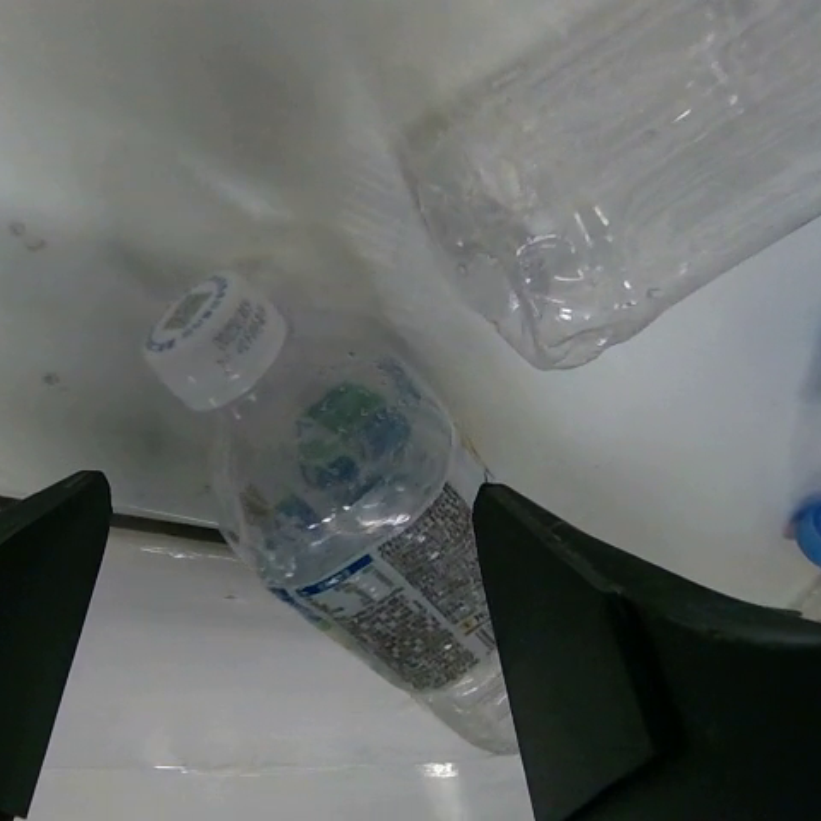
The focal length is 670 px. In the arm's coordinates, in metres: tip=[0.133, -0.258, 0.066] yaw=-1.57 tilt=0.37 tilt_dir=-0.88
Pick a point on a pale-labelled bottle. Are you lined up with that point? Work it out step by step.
Pale-labelled bottle: pixel (366, 531)
Going straight down, the gripper lands at: (238, 360)
Offset right in the image ≈ 0.019 m
Offset up in the image ≈ -0.015 m
Image right, in the arm's axes = (cos(yaw), sin(yaw)) = (cos(-1.57), sin(-1.57)) = (0.001, -1.000)
Image up, in the arm's axes = (-sin(yaw), cos(yaw)) = (1.000, 0.001)
Move = offset right × image right + offset up × image up = 0.019 × (0.001, -1.000) + (-0.015) × (1.000, 0.001) = (-0.015, -0.019) m
Goal = tip + move = (0.133, -0.258) + (-0.015, -0.019) = (0.118, -0.277) m
Length of the move = √((-0.015)² + (-0.019)²) = 0.024 m
Lined up (within 0.02 m)? 0.024 ≥ 0.02, so no
